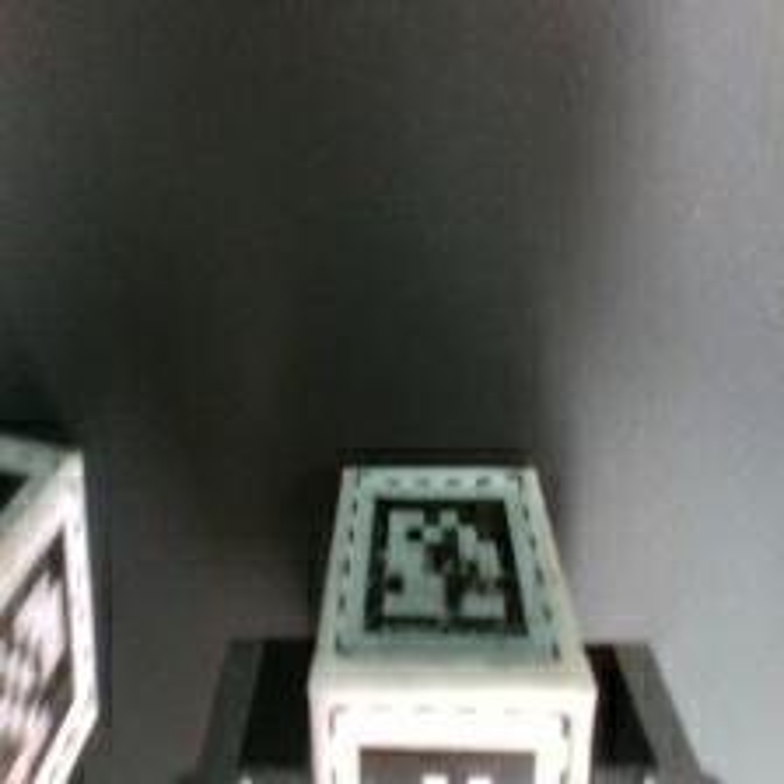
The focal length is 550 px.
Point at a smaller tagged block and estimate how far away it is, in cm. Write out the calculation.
Location: (449, 652)
Endpoints: (320, 626), (575, 626)
Apparent span = 575 − 320 = 255 px
Actual span ≈ 2.9 cm
Distance from the camera = focal length × actual span / apparent span = 550 × 2.9 / 255 = 6.3 cm
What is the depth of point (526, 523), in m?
0.074
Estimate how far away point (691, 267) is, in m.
0.084
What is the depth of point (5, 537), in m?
0.078
